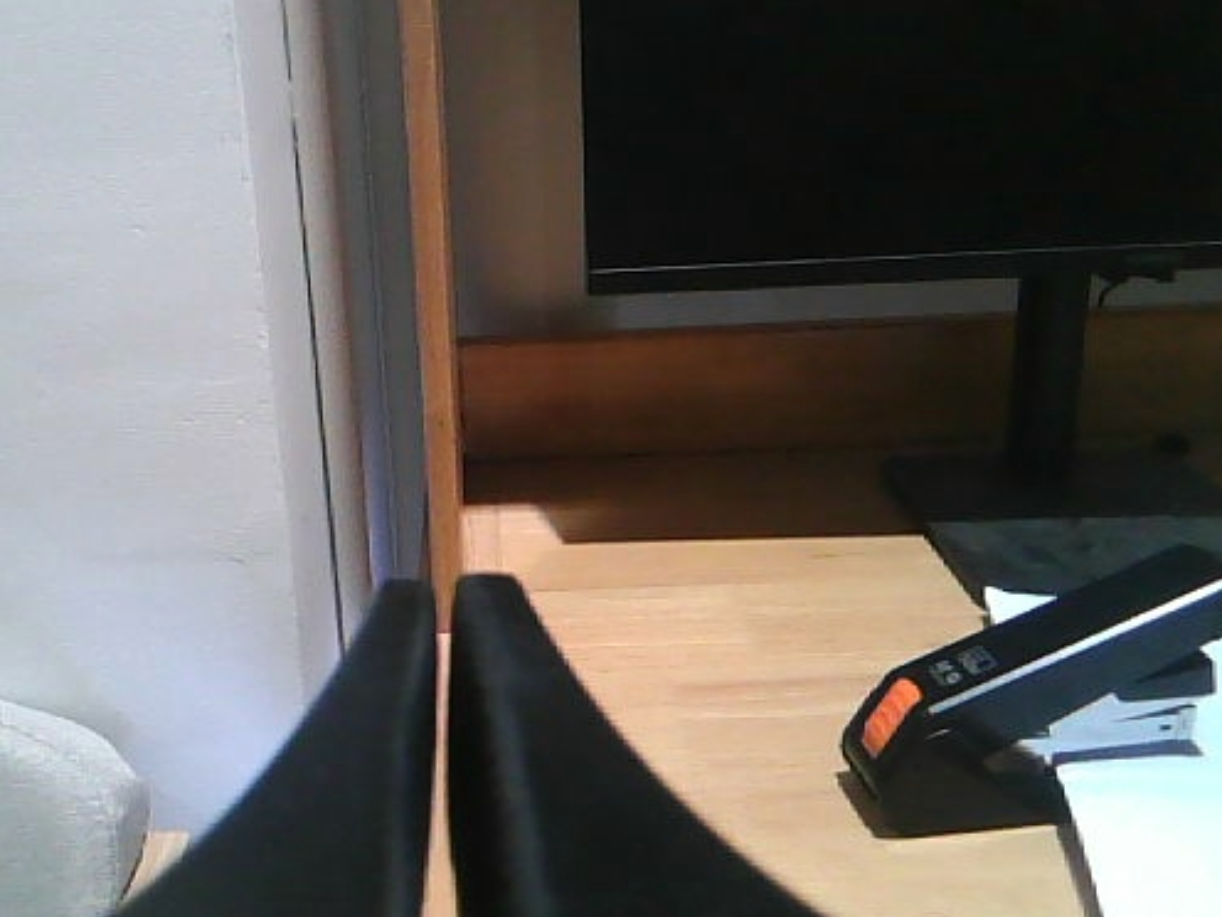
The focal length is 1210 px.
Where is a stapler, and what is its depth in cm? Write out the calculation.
Position in the image: (1097, 674)
Edge pixels: (870, 790), (1218, 638)
Apparent span = √((1218 − 870)² + (790 − 638)²) = 380 px
Real span ≈ 13.7 cm
Distance = focal length × real span ÷ apparent span = 1210 × 13.7 ÷ 380 = 43.6 cm
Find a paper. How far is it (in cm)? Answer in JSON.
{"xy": [1169, 834], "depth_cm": 42.0}
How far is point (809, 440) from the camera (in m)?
0.782
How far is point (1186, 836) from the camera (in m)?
0.420
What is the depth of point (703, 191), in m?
0.573
